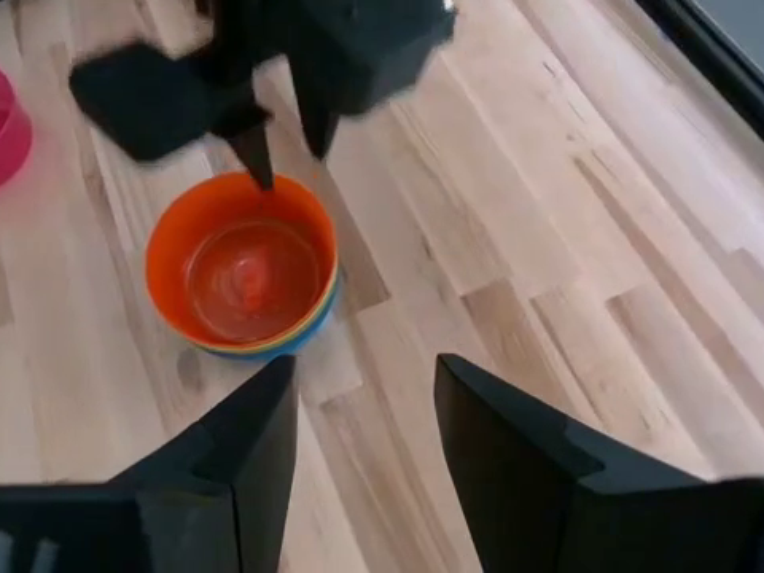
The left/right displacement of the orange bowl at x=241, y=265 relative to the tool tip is 2.7 inches left.
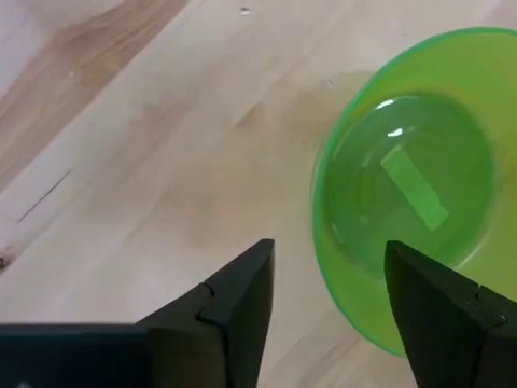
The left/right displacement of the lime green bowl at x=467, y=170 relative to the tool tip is 2.7 inches right.
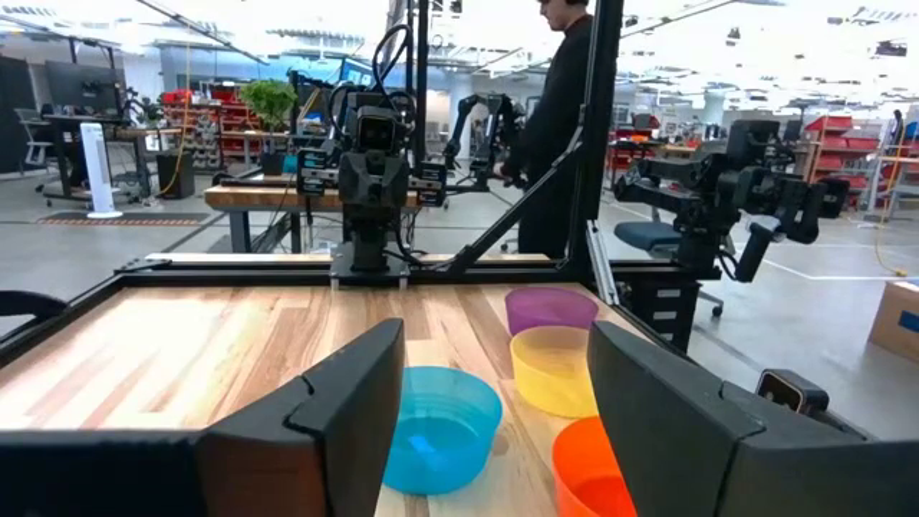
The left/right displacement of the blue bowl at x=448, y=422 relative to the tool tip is 0.9 inches left.
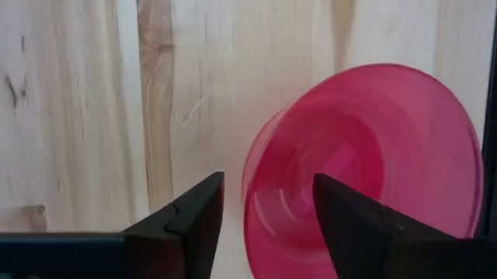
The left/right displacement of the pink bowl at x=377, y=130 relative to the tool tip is 2.4 inches right.
